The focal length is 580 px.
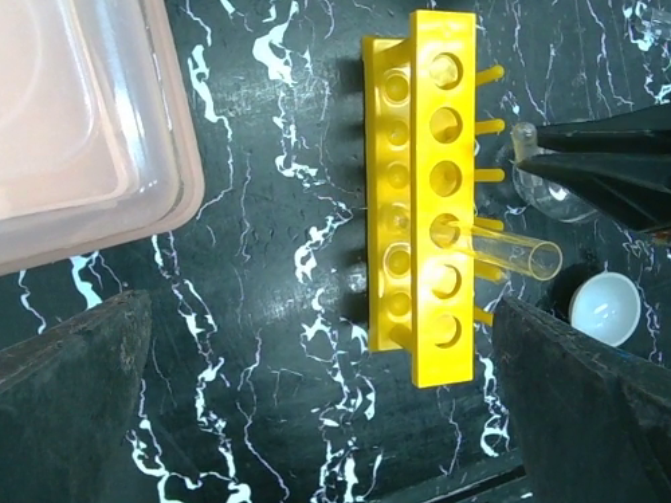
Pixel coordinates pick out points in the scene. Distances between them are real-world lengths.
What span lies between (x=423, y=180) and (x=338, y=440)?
0.739ft

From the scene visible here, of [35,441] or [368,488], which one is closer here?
[35,441]

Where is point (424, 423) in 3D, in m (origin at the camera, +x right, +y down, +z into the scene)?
(0.073, 0.139, 0.475)

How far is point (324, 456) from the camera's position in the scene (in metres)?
0.456

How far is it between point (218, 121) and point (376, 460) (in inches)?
11.42

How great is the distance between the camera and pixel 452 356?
370 mm

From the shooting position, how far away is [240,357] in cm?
42.7

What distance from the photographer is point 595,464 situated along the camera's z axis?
96mm

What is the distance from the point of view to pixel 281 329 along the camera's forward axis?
43.2 centimetres

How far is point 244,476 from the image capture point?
441 millimetres

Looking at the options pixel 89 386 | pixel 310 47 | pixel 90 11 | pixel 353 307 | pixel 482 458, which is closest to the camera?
pixel 89 386

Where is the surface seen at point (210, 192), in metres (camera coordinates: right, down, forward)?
(-0.088, -0.041, 0.405)

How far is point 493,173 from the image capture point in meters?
0.377

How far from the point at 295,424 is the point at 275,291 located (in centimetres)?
10.5

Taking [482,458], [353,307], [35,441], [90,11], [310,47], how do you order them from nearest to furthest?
[35,441]
[90,11]
[310,47]
[353,307]
[482,458]

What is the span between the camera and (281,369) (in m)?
0.436

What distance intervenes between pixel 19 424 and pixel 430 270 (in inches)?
11.43

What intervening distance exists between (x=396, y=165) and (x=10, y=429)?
342mm

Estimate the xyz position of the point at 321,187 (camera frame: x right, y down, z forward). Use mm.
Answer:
(-10, -47, 426)

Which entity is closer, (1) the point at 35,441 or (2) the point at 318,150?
(1) the point at 35,441

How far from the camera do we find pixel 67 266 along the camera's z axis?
1.267 feet

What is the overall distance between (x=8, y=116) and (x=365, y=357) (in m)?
0.295
